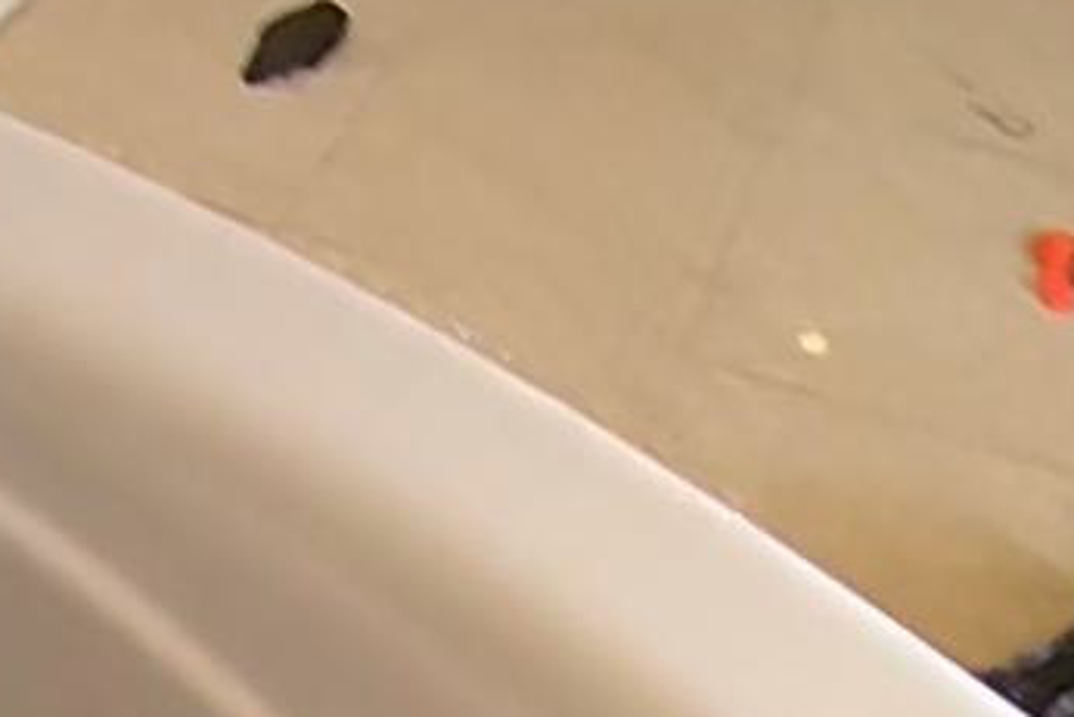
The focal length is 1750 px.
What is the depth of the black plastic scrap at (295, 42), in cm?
136.3
